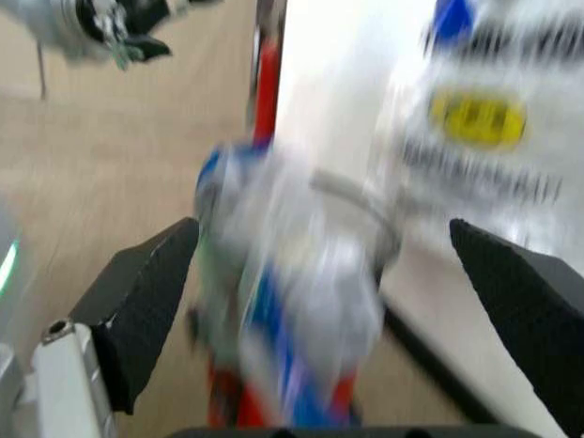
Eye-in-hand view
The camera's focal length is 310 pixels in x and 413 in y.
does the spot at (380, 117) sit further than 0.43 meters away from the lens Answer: Yes.
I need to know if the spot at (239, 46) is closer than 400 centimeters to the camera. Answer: Yes.
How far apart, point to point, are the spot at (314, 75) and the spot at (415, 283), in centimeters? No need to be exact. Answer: 55 centimeters.
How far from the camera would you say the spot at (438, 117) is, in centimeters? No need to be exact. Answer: 49 centimeters.
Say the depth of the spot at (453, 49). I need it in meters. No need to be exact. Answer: 0.47 meters.
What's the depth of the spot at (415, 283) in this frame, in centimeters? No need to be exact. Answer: 57 centimeters.
